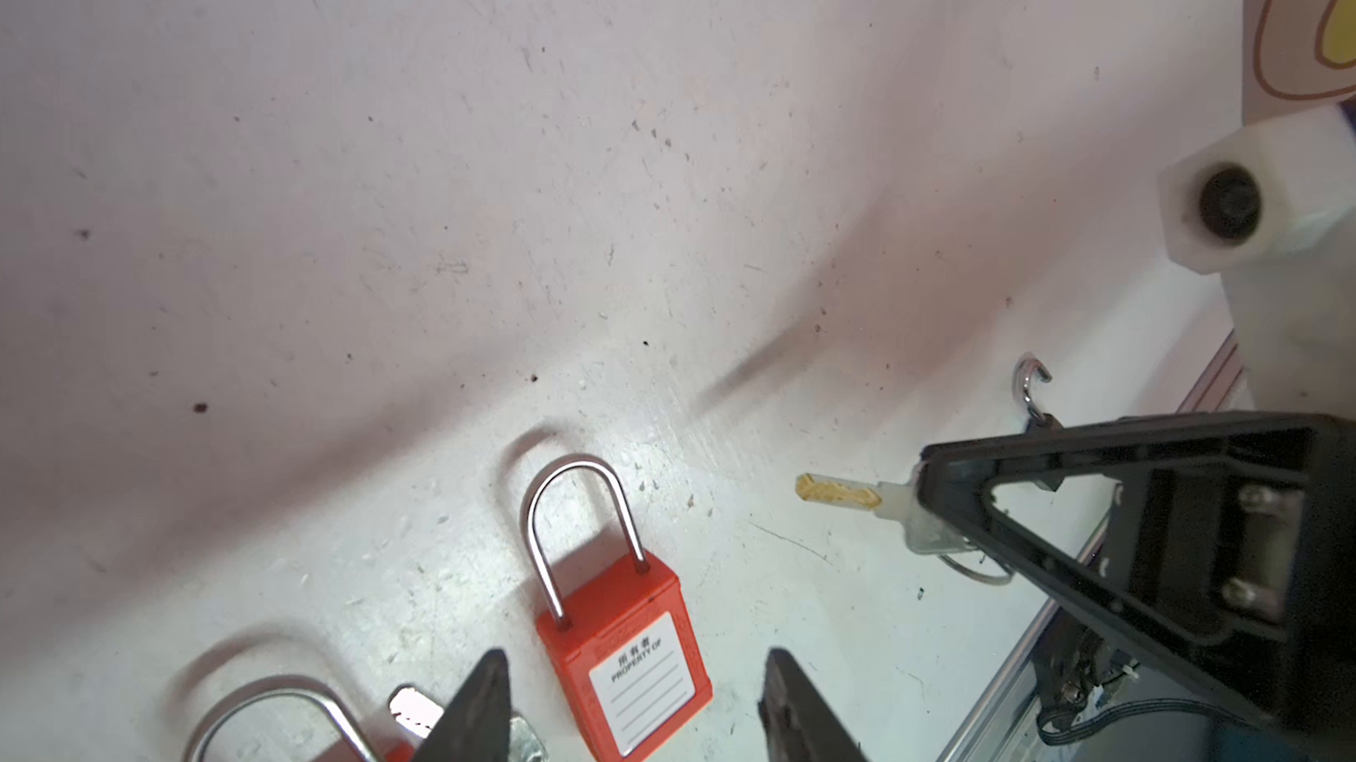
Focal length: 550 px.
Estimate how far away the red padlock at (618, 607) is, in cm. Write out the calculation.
Physical span ≈ 4.0 cm
Endpoints: (542, 640), (678, 582)
Apparent span = √((678 - 542)² + (640 - 582)²) = 148 px
Distance = focal length × physical span / apparent span = 550 × 4.0 / 148 = 14.9 cm
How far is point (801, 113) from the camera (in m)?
0.183
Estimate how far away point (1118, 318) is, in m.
0.331
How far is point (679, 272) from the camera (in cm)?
16.7
